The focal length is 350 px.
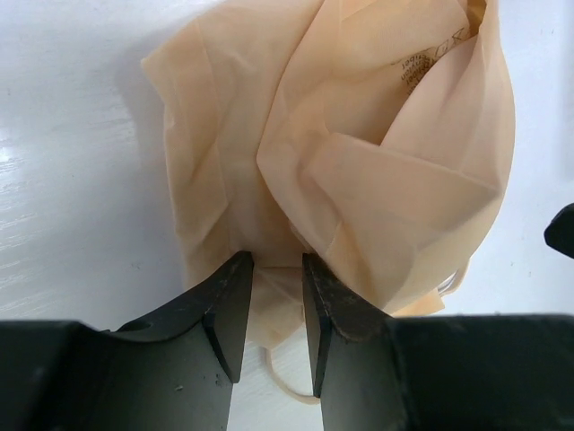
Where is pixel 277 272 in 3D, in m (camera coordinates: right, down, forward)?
(-0.005, 0.022, 0.148)

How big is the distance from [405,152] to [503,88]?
42mm

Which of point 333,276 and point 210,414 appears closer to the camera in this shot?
point 210,414

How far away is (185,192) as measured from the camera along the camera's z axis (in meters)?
0.121

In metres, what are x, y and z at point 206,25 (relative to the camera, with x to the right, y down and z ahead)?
(-0.025, -0.059, 0.106)

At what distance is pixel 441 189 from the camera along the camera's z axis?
4.23 inches

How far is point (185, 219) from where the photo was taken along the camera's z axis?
0.411ft

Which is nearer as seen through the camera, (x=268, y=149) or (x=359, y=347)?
(x=359, y=347)

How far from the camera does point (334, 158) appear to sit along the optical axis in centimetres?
10.5

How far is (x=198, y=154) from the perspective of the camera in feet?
0.379

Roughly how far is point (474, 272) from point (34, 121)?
0.277 meters

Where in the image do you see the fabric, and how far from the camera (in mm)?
[359,153], 107 mm

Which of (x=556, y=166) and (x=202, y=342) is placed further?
(x=556, y=166)

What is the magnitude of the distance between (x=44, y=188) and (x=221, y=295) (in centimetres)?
6.6

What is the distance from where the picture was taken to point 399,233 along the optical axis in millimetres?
110

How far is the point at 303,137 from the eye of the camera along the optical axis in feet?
0.358

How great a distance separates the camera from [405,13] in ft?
0.366

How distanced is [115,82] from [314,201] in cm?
7.5
